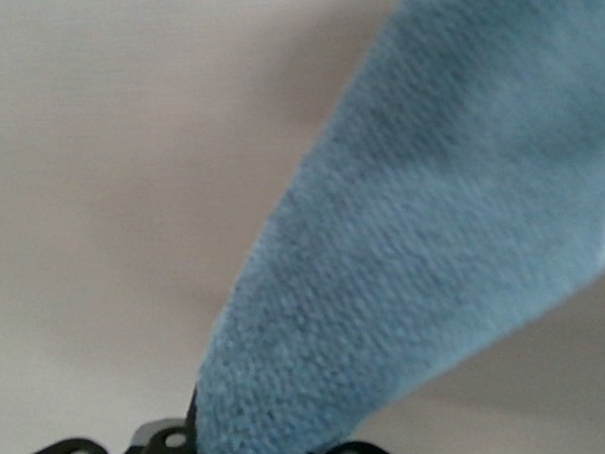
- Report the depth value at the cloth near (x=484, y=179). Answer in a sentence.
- The camera is 13.4 centimeters from the cloth near (x=484, y=179).
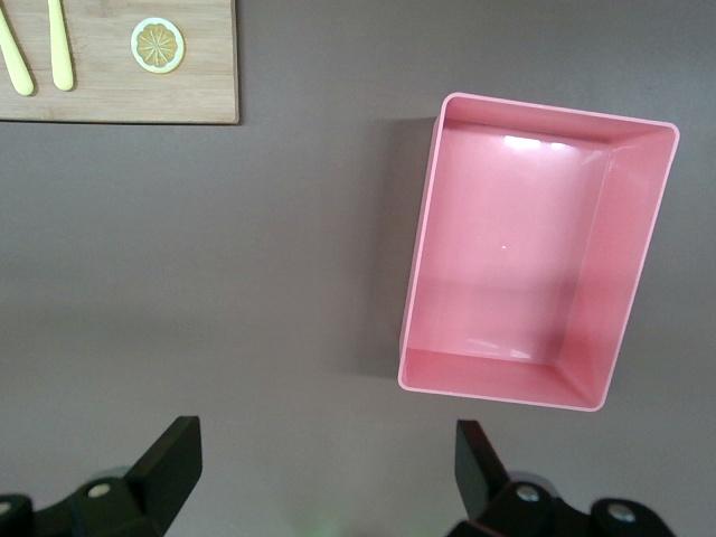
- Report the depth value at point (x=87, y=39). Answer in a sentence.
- The camera is 48.9 centimeters from point (x=87, y=39).
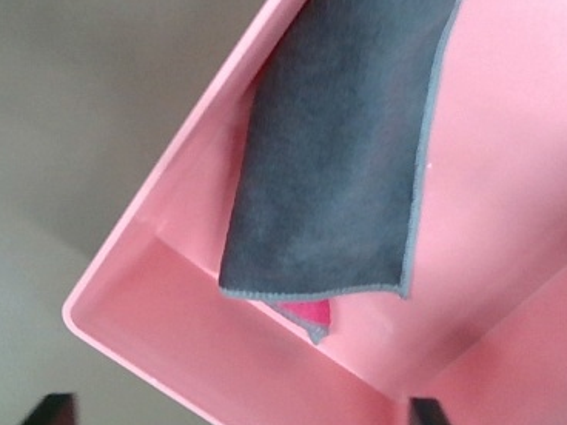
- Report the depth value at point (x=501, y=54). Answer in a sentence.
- The camera is 31.8 centimeters from point (x=501, y=54).
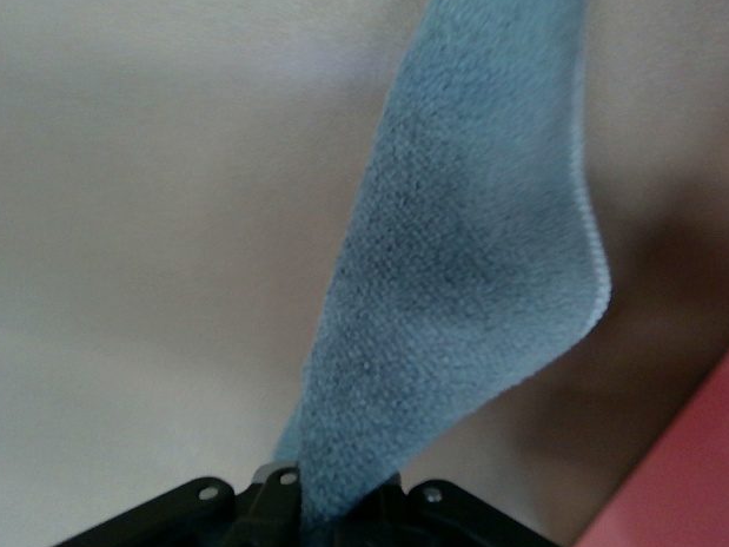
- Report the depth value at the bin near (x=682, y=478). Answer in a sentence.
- The camera is 20.5 centimeters from the bin near (x=682, y=478).
